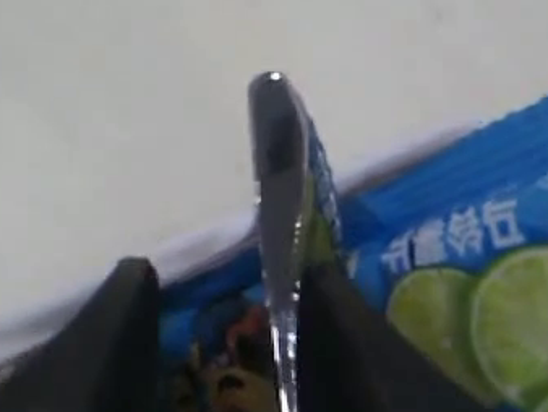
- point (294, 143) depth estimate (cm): 13
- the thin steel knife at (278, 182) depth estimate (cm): 13
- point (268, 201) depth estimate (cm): 14
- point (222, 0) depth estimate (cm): 25
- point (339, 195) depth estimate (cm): 15
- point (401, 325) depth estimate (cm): 14
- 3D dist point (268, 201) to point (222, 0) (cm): 13
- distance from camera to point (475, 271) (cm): 13
